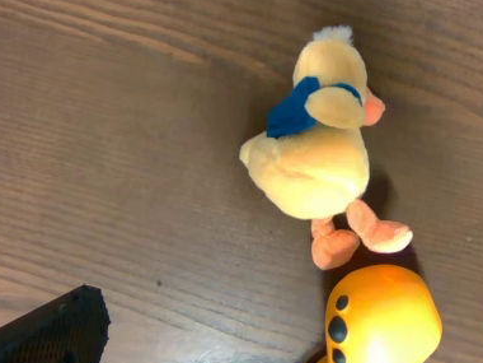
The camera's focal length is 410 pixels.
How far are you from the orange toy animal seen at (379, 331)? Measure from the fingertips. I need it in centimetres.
14cm

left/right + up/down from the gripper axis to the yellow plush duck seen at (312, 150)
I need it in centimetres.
right by 1cm, then down by 2cm

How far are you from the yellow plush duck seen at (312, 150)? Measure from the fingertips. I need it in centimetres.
14cm

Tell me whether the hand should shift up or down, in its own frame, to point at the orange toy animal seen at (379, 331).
down

